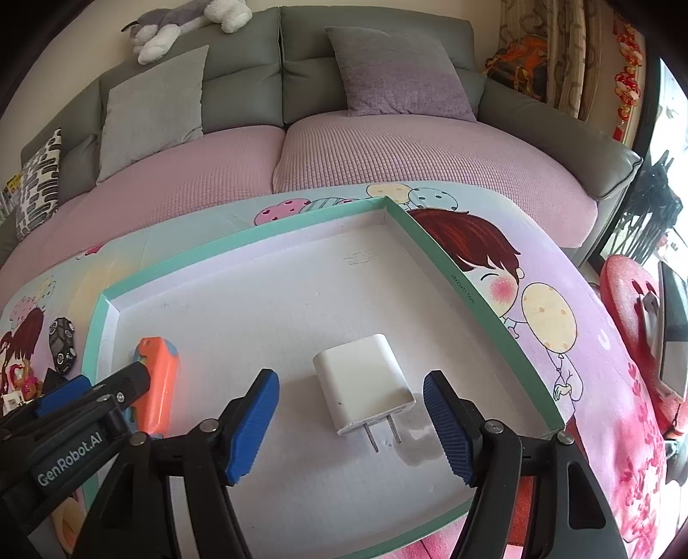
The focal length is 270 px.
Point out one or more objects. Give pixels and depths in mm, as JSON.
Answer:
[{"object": "white plug-in charger", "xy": [365, 382], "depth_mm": 125}]

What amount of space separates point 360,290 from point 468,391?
104mm

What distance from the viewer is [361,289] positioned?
7.71 inches

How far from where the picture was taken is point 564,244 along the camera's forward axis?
498 mm

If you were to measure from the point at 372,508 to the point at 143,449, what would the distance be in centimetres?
11.0

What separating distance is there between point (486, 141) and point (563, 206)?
23.6 centimetres

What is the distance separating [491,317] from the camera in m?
0.148

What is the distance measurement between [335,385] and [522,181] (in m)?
0.513

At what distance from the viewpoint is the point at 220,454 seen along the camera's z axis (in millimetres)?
63

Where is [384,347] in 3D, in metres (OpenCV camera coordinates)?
(0.019, 0.023, 0.137)

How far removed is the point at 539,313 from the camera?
0.170 m

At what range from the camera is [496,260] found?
20.8 cm

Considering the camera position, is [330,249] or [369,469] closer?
[369,469]

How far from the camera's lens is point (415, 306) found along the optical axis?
18.5 cm

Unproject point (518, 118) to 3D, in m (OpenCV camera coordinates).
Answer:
(0.559, -0.611, 0.575)

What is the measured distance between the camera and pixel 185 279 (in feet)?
0.659

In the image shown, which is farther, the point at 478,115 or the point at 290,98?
the point at 478,115

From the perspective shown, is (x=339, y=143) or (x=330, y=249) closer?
(x=330, y=249)
